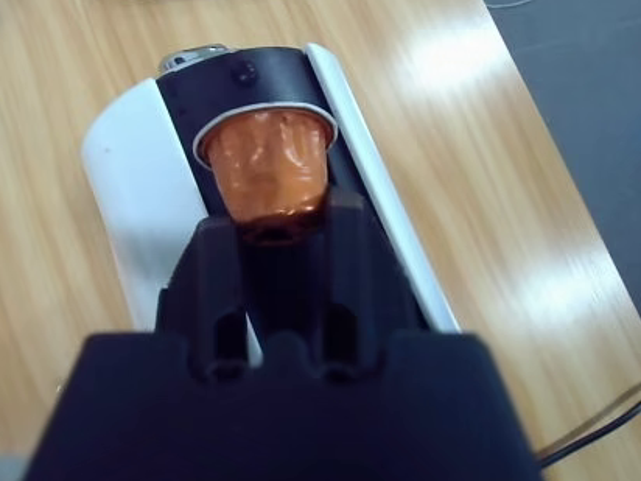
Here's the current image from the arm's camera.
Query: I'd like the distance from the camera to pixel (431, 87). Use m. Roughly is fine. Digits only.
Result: 0.44
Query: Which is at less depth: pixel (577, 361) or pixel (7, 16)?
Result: pixel (7, 16)
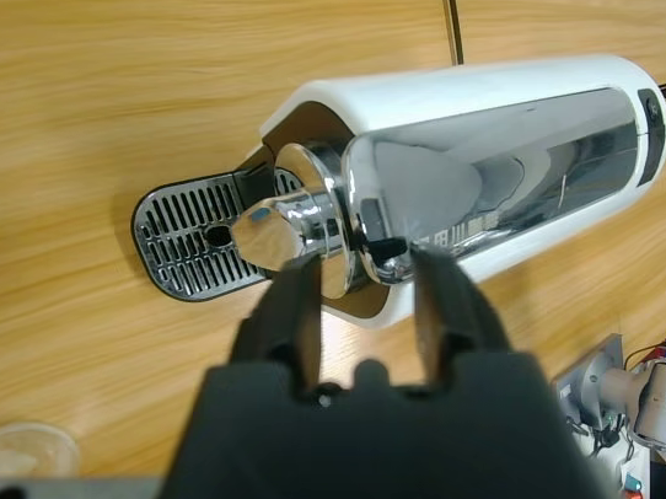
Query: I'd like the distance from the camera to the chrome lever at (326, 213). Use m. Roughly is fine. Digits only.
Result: 0.14
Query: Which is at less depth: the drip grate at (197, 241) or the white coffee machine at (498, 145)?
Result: white coffee machine
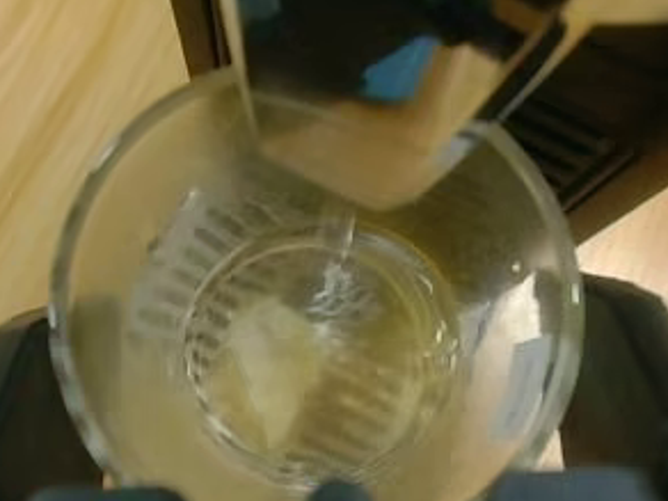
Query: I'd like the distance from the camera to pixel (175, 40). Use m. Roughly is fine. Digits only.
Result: 0.22
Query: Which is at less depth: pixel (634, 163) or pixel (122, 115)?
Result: pixel (634, 163)
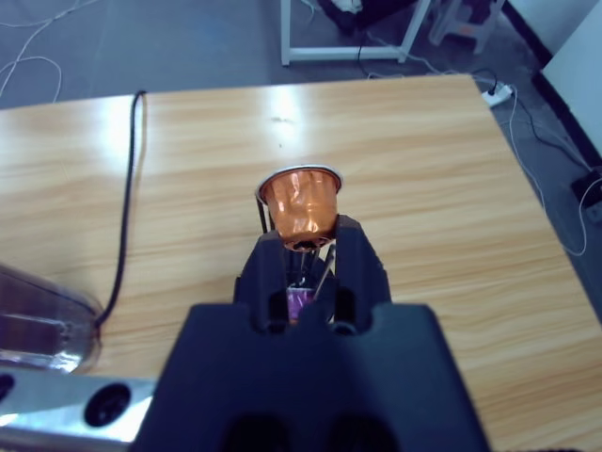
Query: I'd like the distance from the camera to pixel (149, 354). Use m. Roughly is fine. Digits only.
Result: 0.31
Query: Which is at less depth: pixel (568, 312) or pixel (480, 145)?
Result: pixel (568, 312)
